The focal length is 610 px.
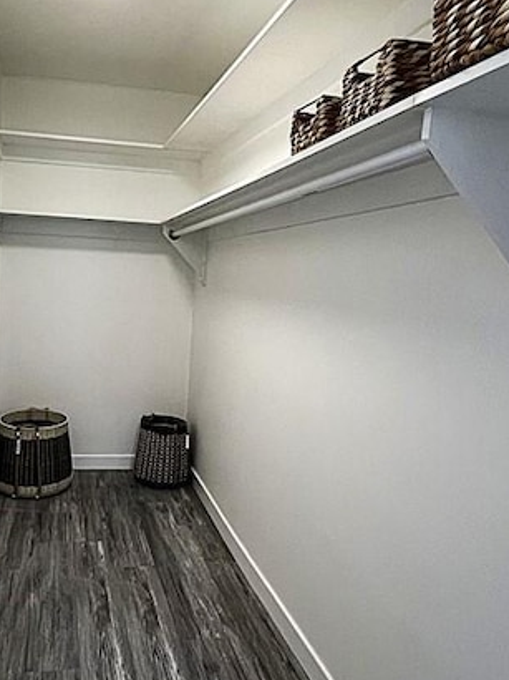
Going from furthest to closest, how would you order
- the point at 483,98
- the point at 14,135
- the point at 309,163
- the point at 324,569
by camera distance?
the point at 14,135
the point at 324,569
the point at 309,163
the point at 483,98

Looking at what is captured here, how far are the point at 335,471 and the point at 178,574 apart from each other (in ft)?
3.62

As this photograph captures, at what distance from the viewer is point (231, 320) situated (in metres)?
3.24

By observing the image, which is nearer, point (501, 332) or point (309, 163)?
point (501, 332)

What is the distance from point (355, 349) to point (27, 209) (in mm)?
2384

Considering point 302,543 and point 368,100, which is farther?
point 302,543

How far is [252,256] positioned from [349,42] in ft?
3.54

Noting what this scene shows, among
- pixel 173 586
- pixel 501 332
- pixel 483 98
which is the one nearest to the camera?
pixel 483 98

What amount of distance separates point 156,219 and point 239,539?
6.42ft

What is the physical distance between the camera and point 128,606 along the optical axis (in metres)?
2.40

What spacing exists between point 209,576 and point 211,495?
0.72 m

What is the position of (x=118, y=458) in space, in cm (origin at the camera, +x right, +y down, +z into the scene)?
(-92, 79, 397)

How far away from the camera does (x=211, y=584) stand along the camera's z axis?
105 inches

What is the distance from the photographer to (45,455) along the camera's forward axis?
333 centimetres

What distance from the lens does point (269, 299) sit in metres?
2.72

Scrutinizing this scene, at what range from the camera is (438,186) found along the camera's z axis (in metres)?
1.56

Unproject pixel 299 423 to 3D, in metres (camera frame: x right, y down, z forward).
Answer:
(0.15, 0.31, 2.33)

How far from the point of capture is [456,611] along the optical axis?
1.45 meters

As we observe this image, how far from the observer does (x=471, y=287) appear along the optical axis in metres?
1.46

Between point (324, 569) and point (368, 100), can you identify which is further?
point (324, 569)

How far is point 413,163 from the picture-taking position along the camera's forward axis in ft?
4.89

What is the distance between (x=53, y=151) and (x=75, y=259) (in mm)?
659

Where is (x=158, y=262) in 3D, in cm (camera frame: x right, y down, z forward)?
(-64, -50, 394)
